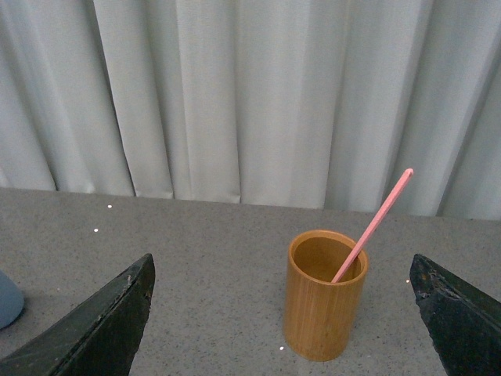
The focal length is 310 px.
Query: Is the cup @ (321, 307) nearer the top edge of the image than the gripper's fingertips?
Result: no
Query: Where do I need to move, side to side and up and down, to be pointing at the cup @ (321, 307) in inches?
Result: right 2.4; down 7.3
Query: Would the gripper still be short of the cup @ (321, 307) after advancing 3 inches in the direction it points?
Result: yes
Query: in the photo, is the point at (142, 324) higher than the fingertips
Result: no
